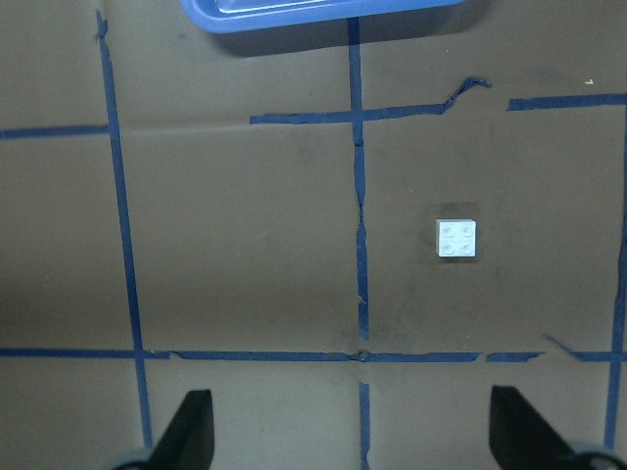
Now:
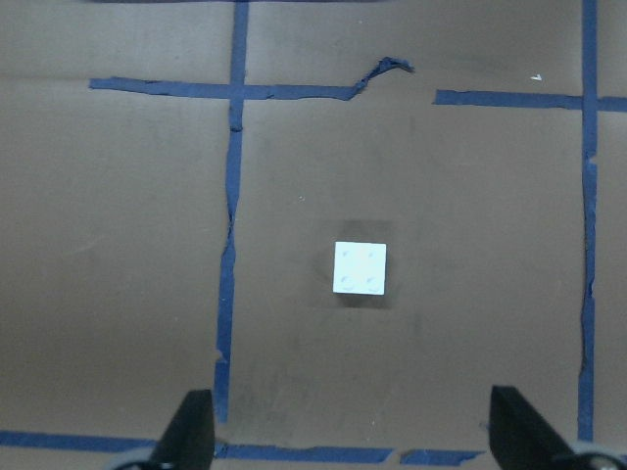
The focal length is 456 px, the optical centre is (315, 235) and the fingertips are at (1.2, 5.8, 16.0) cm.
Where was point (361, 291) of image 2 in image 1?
[459, 255]
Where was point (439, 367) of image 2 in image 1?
[513, 299]
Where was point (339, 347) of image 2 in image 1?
[442, 290]
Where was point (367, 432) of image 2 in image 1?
[463, 342]
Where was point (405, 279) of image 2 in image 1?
[488, 242]
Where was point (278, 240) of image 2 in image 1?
[395, 221]
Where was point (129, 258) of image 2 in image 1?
[293, 240]
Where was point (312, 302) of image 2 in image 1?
[422, 261]
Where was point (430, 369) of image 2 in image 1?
[507, 301]
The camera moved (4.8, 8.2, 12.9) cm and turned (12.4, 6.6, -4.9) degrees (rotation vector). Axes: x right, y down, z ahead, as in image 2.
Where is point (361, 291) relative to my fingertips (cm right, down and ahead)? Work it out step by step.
Match in image 1: (459, 255)
Lens distortion: small
Corrected for the turn = (459, 255) rotated by (-12.4, -6.6, 4.9) degrees = (400, 365)
Parallax in y = 365 - 291 = 74 px
Pixels from centre = 365 - 235 = 130 px
Depth = (focal length * move down - pixels from centre * move ahead) / parallax = (456 * 8.2 - 130 * 12.9) / 74 = (3739.2 - 1677) / 74 = 2062.2 / 74 = 27.9 cm
Right of the camera = (x - centre x) * depth / focal length = (361 - 315) * 27.9 / 456 = 2.8 cm
Down from the camera = (y - centre y) * depth / focal length = (291 - 235) * 27.9 / 456 = 3.4 cm
Offset = (right, down, depth) - fingertips = (2.8, 3.4, 27.9) - (1.2, 5.8, 16.0) = (1.6, -2.4, 11.9) cm
Would the fingertips close on that exact spot? no
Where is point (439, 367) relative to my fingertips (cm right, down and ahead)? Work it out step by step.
Match in image 1: (513, 299)
Lens distortion: small
Corrected for the turn = (513, 299) rotated by (-12.4, -6.6, 4.9) degrees = (452, 415)
Parallax in y = 415 - 367 = 48 px
Pixels from centre = 415 - 235 = 180 px
Depth = (focal length * move down - pixels from centre * move ahead) / parallax = (456 * 8.2 - 180 * 12.9) / 48 = (3739.2 - 2322) / 48 = 1417.2 / 48 = 29.5 cm
Right of the camera = (x - centre x) * depth / focal length = (439 - 315) * 29.5 / 456 = 8.0 cm
Down from the camera = (y - centre y) * depth / focal length = (367 - 235) * 29.5 / 456 = 8.5 cm
Offset = (right, down, depth) - fingertips = (8.0, 8.5, 29.5) - (1.2, 5.8, 16.0) = (6.8, 2.7, 13.5) cm
Would the fingertips close on that exact spot? no
